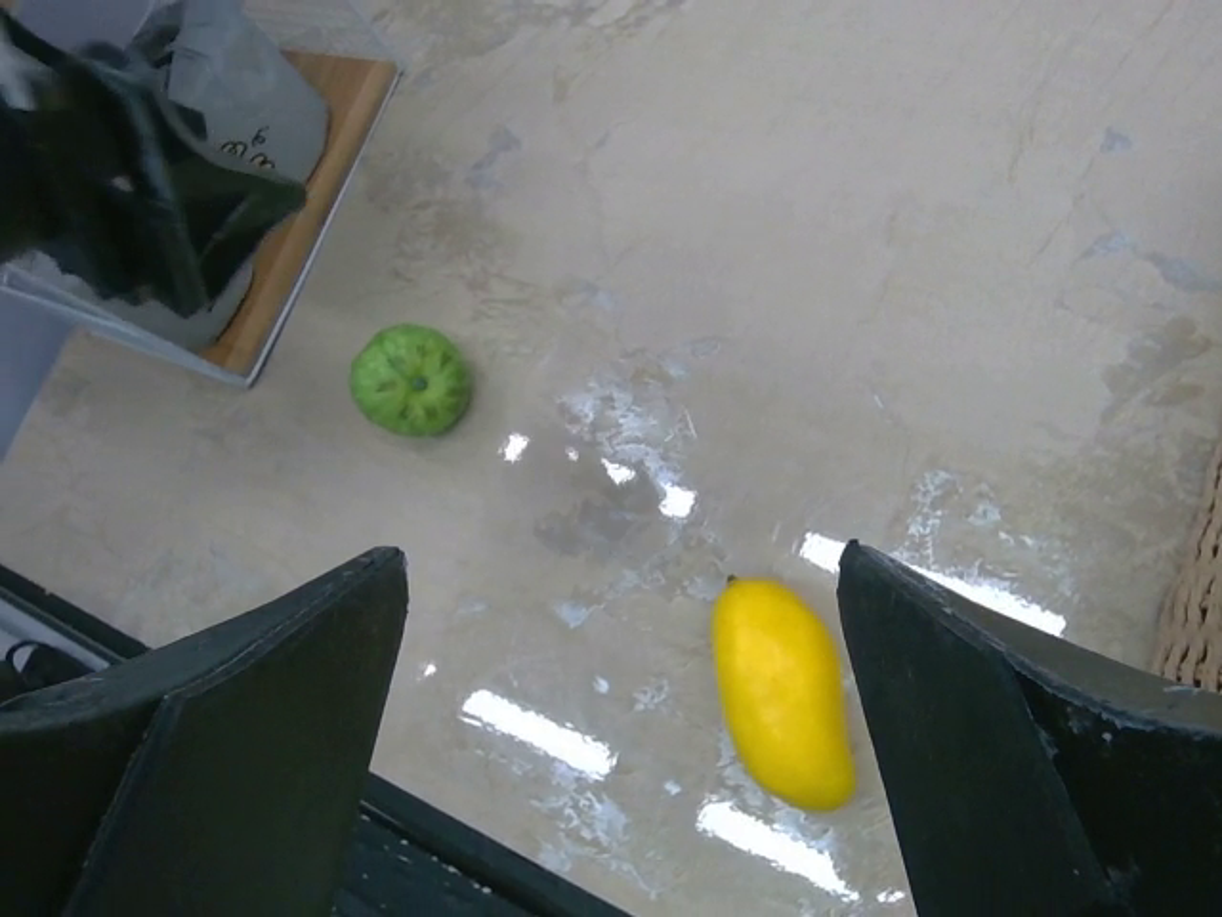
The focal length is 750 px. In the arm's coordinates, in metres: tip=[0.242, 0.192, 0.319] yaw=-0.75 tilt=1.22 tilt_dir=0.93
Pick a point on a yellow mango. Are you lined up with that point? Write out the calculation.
Yellow mango: at (774, 650)
Where the gripper would land if lowered straight down: (768, 660)
Gap right in the picture ≈ 0.003 m
Gap up in the picture ≈ 0.006 m
Picture right, in the arm's axes = (cos(yaw), sin(yaw)) = (cos(-0.75), sin(-0.75)) = (0.732, -0.682)
Picture up, in the arm's axes = (-sin(yaw), cos(yaw)) = (0.682, 0.732)
Move = gap right × picture right + gap up × picture up = 0.003 × (0.732, -0.682) + 0.006 × (0.682, 0.732) = (0.006, 0.002) m
Goal = tip + move = (0.242, 0.192) + (0.006, 0.002) = (0.248, 0.194) m
Length of the move = √(0.006² + 0.002²) = 0.006 m
Lined up (within 0.02 m)? 0.006 < 0.02, so yes
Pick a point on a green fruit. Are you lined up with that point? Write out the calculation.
Green fruit: at (409, 381)
Where the gripper would land if lowered straight down: (768, 660)
Gap right in the picture ≈ -0.211 m
Gap up in the picture ≈ 0.177 m
Picture right, in the arm's axes = (cos(yaw), sin(yaw)) = (cos(-0.75), sin(-0.75)) = (0.732, -0.682)
Picture up, in the arm's axes = (-sin(yaw), cos(yaw)) = (0.682, 0.732)
Move = gap right × picture right + gap up × picture up = -0.211 × (0.732, -0.682) + 0.177 × (0.682, 0.732) = (-0.034, 0.273) m
Goal = tip + move = (0.242, 0.192) + (-0.034, 0.273) = (0.208, 0.465) m
Length of the move = √((-0.034)² + 0.273²) = 0.275 m
Lined up (within 0.02 m)? 0.275 ≥ 0.02, so no
